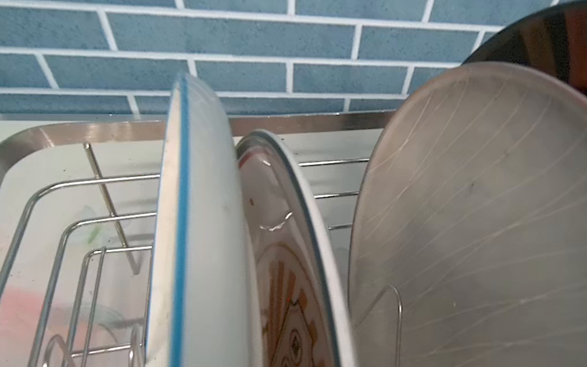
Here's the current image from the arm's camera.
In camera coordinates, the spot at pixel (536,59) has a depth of 5.7 in.
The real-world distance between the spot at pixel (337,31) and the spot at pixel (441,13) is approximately 3.9 in.
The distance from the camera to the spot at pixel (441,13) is 13.9 in.
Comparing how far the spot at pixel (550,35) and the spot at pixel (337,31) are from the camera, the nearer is the spot at pixel (550,35).
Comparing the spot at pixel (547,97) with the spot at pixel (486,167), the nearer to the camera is the spot at pixel (547,97).
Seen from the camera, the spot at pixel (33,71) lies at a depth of 15.6 in.
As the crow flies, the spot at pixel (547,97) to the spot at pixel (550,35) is 1.8 in.
